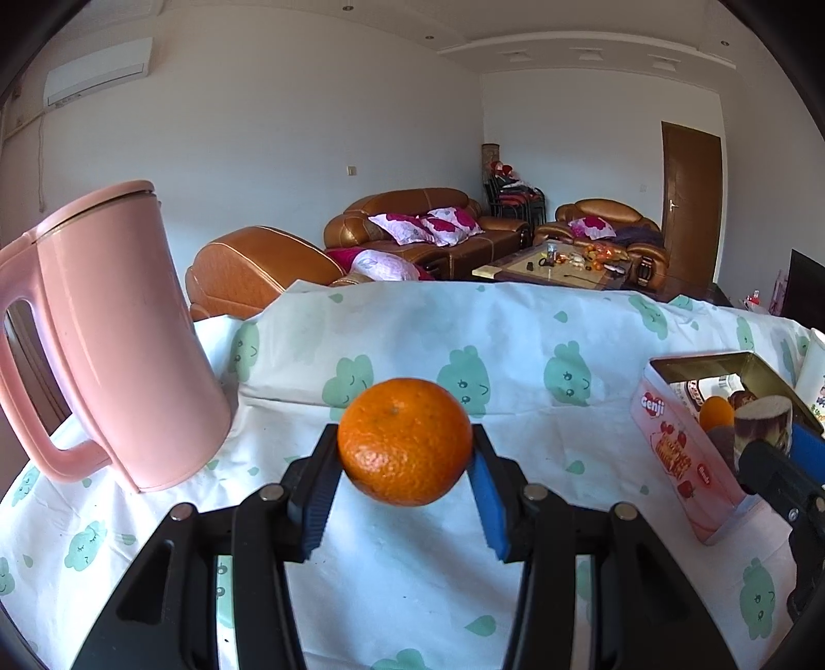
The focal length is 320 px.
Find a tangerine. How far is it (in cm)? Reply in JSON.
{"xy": [405, 436], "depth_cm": 9.3}
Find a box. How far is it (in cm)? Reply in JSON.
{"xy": [660, 422], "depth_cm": 17.0}
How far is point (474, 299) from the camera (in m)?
0.283
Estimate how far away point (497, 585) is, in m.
0.121
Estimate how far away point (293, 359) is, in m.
0.275
